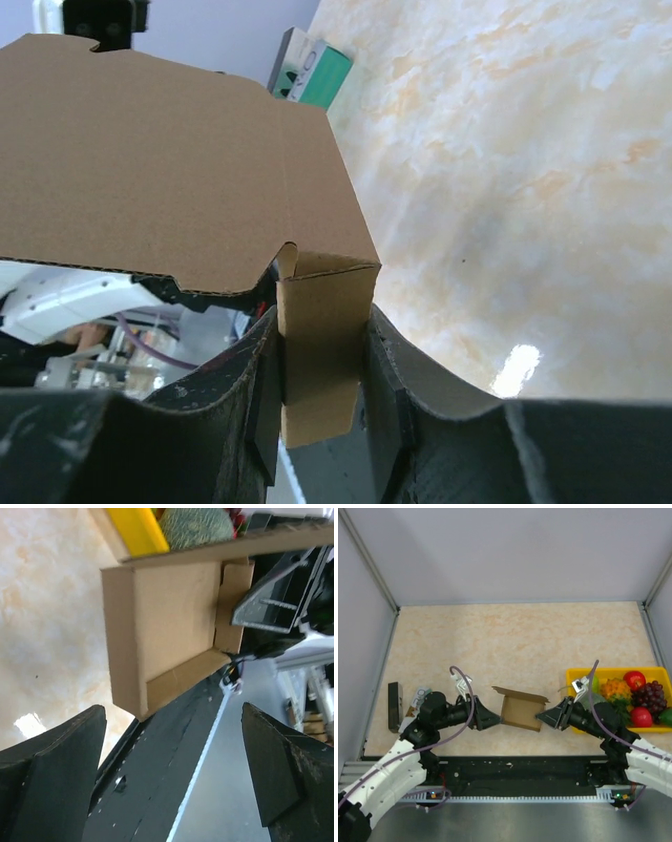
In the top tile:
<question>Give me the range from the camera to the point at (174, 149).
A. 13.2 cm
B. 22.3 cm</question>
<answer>A</answer>
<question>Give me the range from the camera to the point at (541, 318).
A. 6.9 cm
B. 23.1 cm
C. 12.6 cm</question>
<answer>B</answer>
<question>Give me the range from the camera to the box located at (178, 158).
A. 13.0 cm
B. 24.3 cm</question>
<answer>A</answer>
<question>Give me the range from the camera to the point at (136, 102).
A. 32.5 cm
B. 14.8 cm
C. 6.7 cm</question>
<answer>B</answer>
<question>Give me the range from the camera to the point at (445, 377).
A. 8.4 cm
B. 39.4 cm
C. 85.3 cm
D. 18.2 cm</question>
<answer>A</answer>
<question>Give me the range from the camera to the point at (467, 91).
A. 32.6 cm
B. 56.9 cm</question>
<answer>A</answer>
